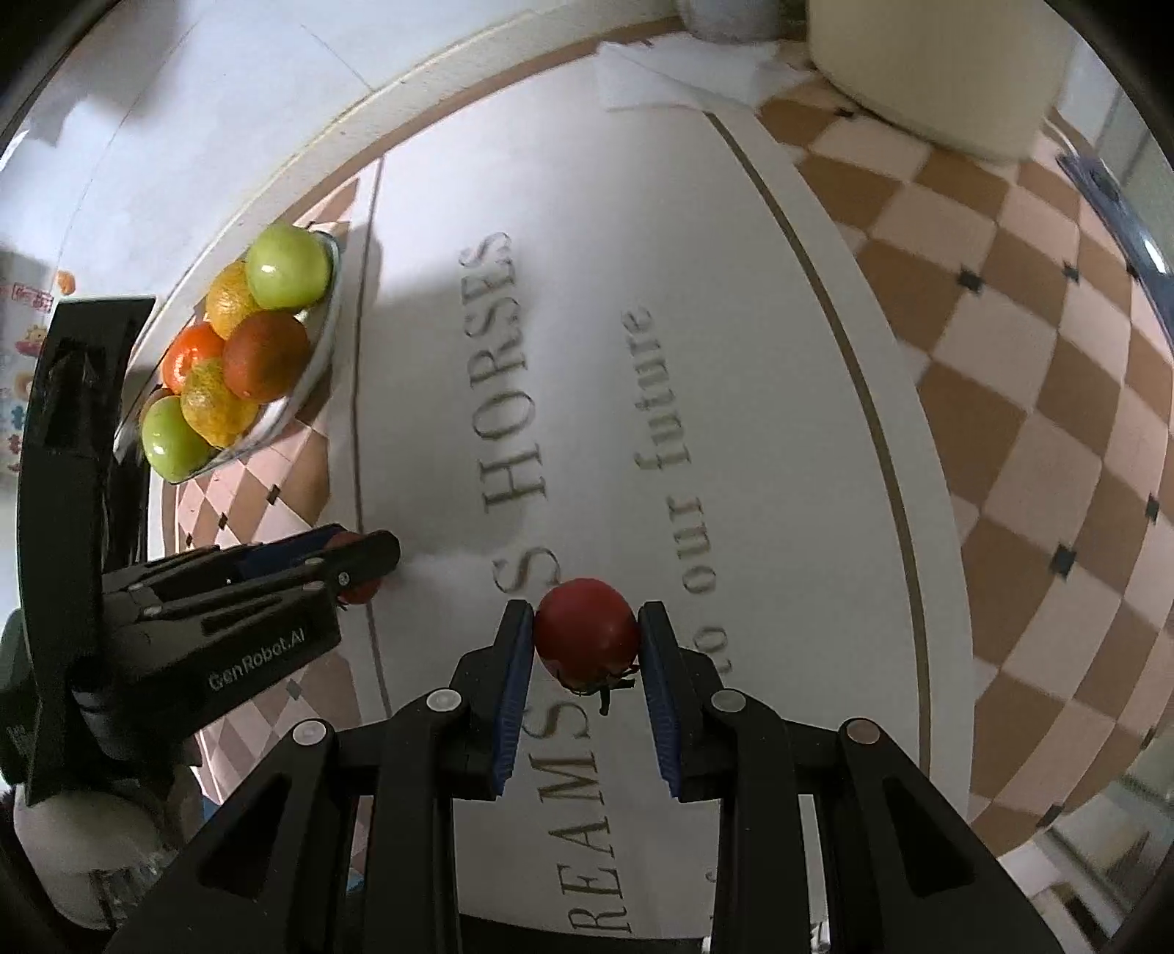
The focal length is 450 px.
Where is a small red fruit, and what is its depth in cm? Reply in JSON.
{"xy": [585, 627], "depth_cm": 11.3}
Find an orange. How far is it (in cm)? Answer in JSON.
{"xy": [230, 303], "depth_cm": 20.7}
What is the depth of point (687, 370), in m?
0.16
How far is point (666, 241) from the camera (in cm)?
17.1
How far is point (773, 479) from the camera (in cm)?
14.6
